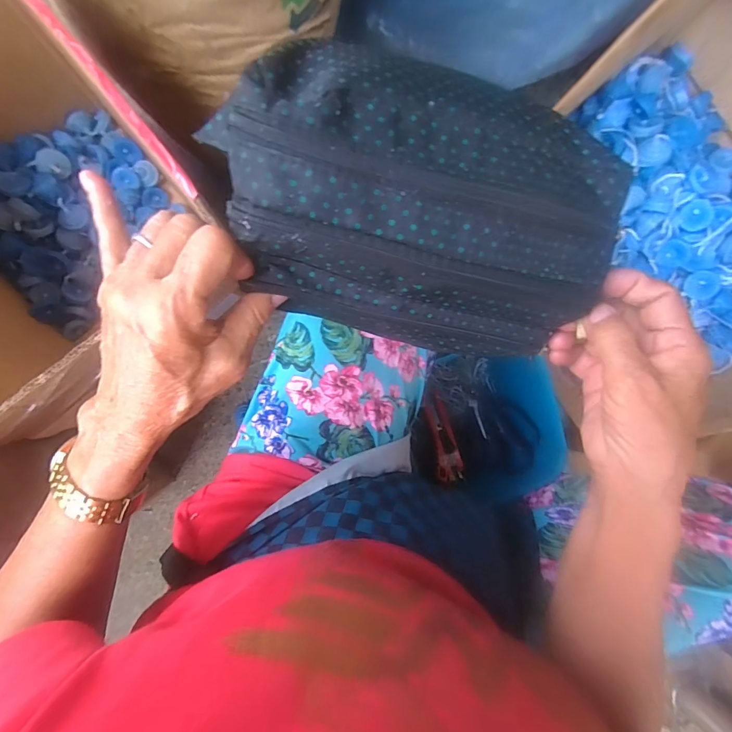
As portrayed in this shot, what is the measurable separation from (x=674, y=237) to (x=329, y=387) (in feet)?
1.57

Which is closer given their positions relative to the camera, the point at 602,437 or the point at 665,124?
the point at 602,437

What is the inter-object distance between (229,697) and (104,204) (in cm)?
24.1

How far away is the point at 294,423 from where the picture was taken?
351 mm

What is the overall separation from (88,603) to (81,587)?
18 mm

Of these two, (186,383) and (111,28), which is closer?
(186,383)

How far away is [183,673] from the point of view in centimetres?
15.7

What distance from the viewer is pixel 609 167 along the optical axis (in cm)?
23.2

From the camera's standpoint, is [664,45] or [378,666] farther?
[664,45]

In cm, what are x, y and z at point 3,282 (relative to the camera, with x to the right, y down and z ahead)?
(-47.8, -11.0, 54.9)

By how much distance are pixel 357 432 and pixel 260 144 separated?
231 millimetres

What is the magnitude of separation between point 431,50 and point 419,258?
1.816 feet

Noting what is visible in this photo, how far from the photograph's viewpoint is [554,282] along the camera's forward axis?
23.3 cm

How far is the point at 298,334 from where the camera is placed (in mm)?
353

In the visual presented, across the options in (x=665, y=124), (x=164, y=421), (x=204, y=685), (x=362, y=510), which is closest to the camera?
(x=204, y=685)

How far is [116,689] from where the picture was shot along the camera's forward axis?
0.15 m

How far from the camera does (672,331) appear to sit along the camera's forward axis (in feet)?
0.77

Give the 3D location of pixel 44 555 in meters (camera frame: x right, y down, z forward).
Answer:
(-0.177, 0.104, 0.229)

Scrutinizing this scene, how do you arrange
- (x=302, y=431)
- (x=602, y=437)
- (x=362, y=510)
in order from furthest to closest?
1. (x=302, y=431)
2. (x=362, y=510)
3. (x=602, y=437)

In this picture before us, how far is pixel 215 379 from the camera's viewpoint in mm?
222

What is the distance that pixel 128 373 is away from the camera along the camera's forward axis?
0.687ft

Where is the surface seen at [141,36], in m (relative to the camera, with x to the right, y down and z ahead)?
(-0.224, -0.330, 0.417)

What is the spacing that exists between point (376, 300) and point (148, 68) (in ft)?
1.39
